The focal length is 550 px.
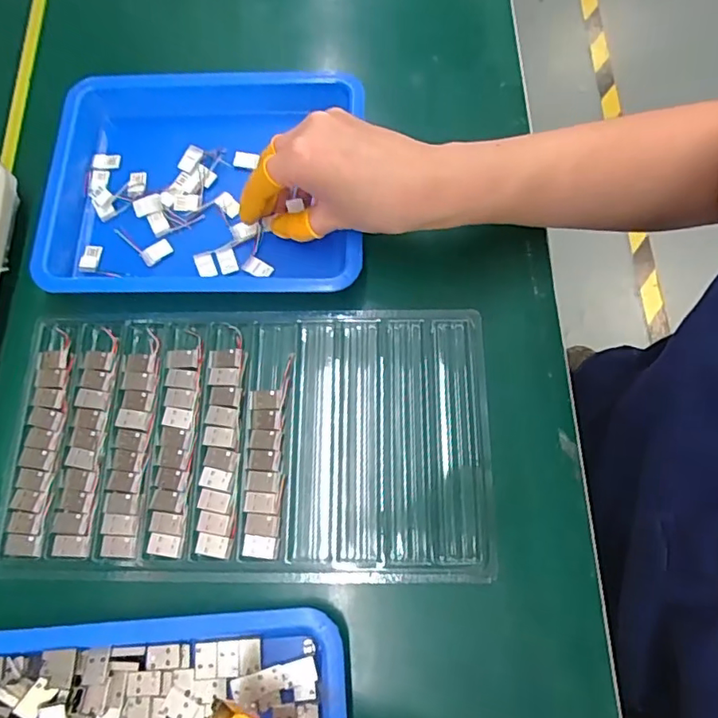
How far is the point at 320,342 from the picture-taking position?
1.168 ft

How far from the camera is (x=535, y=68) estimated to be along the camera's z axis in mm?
1671

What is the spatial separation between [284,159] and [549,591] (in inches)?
11.18

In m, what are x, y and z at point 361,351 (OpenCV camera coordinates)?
(0.002, -0.005, 0.356)

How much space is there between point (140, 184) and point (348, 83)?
6.56 inches

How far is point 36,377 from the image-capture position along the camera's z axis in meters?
0.354

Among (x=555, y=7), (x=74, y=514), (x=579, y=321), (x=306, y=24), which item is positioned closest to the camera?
(x=74, y=514)

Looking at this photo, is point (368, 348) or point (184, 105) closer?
point (368, 348)

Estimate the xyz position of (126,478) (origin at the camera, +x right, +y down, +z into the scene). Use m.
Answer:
(-0.140, 0.072, 0.329)

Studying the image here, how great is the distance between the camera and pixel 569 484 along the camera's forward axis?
326mm

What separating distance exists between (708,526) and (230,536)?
239 millimetres

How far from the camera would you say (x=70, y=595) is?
318mm

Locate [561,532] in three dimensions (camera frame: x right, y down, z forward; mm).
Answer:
(118, 101, 318)

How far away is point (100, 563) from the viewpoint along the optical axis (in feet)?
1.041

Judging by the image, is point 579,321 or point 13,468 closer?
point 13,468

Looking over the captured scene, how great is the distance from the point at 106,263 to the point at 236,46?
0.739ft

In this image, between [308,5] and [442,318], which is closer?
[442,318]

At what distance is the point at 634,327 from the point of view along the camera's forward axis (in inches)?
46.34

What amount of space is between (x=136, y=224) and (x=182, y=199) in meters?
0.037

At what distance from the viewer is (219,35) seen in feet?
1.509

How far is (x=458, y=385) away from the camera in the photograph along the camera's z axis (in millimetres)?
350

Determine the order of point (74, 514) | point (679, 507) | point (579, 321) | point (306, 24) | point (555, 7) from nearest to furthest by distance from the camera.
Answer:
point (679, 507), point (74, 514), point (306, 24), point (579, 321), point (555, 7)

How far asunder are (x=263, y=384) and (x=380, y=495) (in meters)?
0.100
